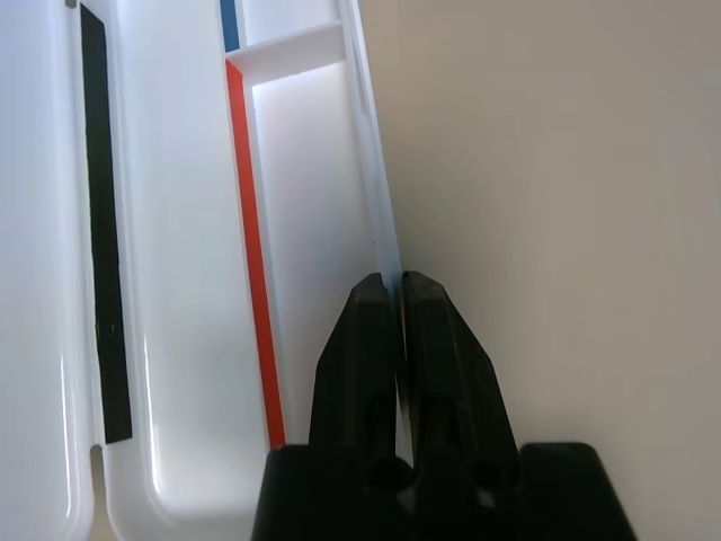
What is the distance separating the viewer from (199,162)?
14.1 centimetres

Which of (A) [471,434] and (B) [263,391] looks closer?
(A) [471,434]

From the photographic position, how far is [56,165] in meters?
0.135

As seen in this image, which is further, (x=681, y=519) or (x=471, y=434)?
(x=681, y=519)

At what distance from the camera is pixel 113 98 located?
0.146 metres

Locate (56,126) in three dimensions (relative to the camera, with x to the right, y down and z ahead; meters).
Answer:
(-0.095, -0.045, 0.137)

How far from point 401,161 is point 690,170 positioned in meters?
0.080

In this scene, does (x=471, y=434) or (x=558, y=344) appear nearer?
(x=471, y=434)

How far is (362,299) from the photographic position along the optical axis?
10.0 centimetres

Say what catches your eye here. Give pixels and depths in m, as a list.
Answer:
- open white pencil case (181, 339): 0.135 m
- tan table (563, 169): 0.129 m

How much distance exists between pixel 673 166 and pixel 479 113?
0.183 ft

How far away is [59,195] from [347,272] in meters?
0.091

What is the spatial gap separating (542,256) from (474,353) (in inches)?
2.25

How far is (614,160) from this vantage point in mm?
127

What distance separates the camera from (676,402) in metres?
0.118

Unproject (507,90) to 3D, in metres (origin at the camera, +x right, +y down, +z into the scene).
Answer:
(0.044, -0.055, 0.135)

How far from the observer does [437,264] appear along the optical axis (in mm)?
135

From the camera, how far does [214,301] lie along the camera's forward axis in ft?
0.442
